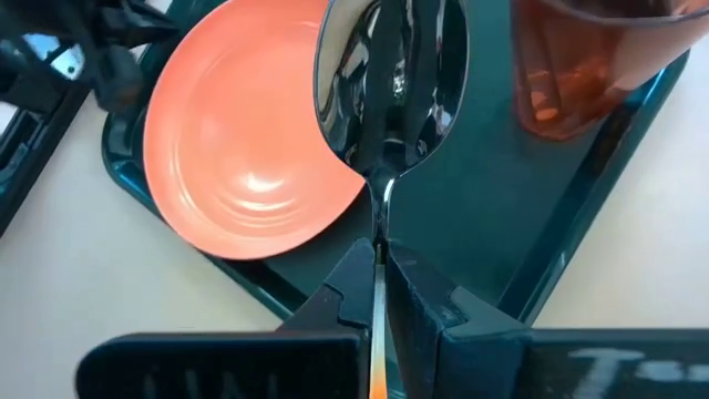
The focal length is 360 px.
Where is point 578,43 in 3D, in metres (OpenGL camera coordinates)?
(0.101, 0.069, -0.158)

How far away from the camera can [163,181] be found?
35.2cm

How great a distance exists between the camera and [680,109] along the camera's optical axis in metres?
0.249

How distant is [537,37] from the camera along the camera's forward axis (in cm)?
17.6

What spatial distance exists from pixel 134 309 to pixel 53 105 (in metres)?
0.294

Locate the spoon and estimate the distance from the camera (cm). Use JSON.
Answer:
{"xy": [390, 77], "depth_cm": 9.7}

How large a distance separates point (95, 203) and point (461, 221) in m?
0.435

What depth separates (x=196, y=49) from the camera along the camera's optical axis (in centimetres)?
35.6

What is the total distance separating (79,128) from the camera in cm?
47.3

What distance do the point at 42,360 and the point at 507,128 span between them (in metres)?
0.570

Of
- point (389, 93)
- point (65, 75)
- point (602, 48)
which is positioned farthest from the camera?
point (65, 75)

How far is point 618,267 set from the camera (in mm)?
247

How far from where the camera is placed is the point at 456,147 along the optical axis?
28.8cm

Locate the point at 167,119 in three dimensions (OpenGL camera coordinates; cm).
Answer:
(-18.6, 8.1, -36.1)

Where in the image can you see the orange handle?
(377, 381)

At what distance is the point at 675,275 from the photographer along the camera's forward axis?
0.237m

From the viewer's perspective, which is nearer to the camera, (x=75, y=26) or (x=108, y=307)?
(x=75, y=26)

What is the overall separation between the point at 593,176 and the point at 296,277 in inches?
9.58

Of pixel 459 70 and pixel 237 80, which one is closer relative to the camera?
pixel 459 70
